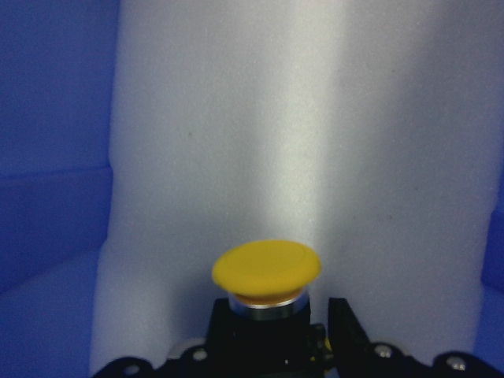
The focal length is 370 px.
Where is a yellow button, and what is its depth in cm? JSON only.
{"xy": [264, 269], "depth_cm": 13.5}
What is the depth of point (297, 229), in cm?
16.5
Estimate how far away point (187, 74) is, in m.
0.158
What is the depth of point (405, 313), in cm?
16.9
